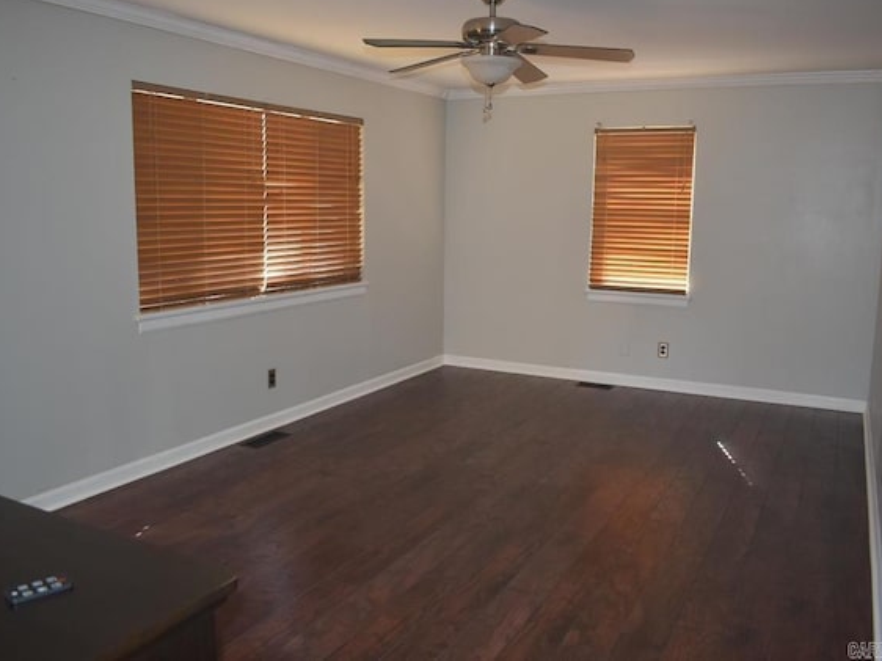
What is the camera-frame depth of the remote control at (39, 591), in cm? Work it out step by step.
Edges: (6, 599), (69, 581)
Real span parallel to the image plane: about 10.9 cm
Apparent span = sqrt((69 - 6)^2 + (599 - 581)^2) = 66 px
Focal length: about 790 px
Depth = focal length * real span / apparent span = 790 * 10.9 / 66 = 130.5 cm
